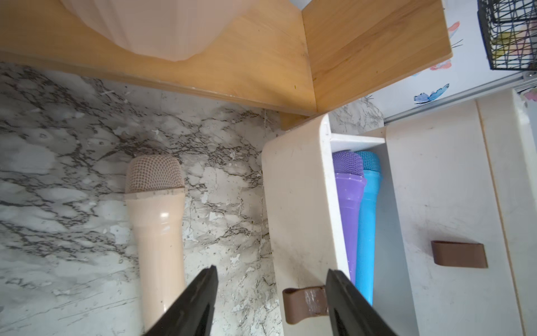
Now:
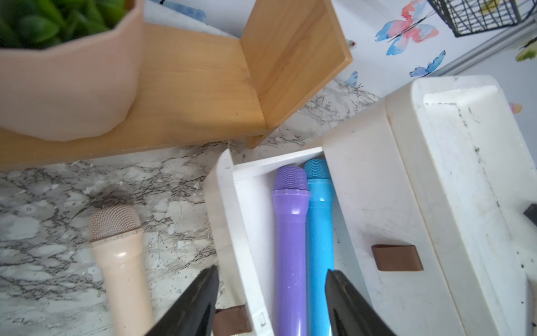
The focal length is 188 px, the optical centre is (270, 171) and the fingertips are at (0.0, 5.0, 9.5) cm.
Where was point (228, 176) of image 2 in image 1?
[327, 143]
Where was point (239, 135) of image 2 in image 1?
[291, 110]
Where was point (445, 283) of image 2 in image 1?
[512, 281]
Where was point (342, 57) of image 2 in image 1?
[447, 50]
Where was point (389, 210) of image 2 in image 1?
[459, 208]
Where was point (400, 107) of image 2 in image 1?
[498, 111]
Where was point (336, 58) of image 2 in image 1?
[438, 50]
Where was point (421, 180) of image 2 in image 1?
[506, 182]
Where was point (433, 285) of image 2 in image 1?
[496, 282]
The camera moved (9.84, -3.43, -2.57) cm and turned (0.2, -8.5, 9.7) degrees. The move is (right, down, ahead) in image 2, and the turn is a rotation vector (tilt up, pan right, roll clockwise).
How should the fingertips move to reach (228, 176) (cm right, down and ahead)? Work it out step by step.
Same point in image 1: (327, 143)
Lens distortion: small
Without the rotation = (327, 143) rotated by (-0.2, 8.5, -9.7) degrees = (353, 130)
Parallax in x = 353 - 228 = 125 px
Pixels from centre = 353 - 270 = 83 px
Depth = (focal length · move right - pixels from centre · move ahead) / parallax = (188 · 9.84 - 83 · (-2.57)) / 125 = (1849.92 - (-213.31)) / 125 = 2063.23 / 125 = 16.5 cm
Right of the camera = (x - centre x) · depth / focal length = (228 - 270) · 16.5 / 188 = -3.7 cm
Down from the camera = (y - centre y) · depth / focal length = (176 - 171) · 16.5 / 188 = 0.4 cm
From the fingertips = (right, down, depth) - fingertips = (-3.7, 0.4, 16.5) - (0.0, 5.0, 9.5) = (-3.7, -4.6, 7.0) cm
Between the fingers? no
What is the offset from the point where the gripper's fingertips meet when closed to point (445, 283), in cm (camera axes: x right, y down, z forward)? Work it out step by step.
Same point in image 1: (512, 281)
Lens distortion: small
Without the rotation = (512, 281) rotated by (-0.2, 8.5, -9.7) degrees = (627, 255)
Parallax in x = 627 - 445 = 182 px
Pixels from centre = 627 - 270 = 357 px
Depth = (focal length · move right - pixels from centre · move ahead) / parallax = (188 · 9.84 - 357 · (-2.57)) / 182 = (1849.92 - (-917.49)) / 182 = 2767.41 / 182 = 15.2 cm
Right of the camera ≈ 14.2 cm
Down from the camera ≈ 8.5 cm
From the fingertips = (right, down, depth) - fingertips = (14.2, 8.5, 15.2) - (0.0, 5.0, 9.5) = (14.2, 3.5, 5.7) cm
Between the fingers? no
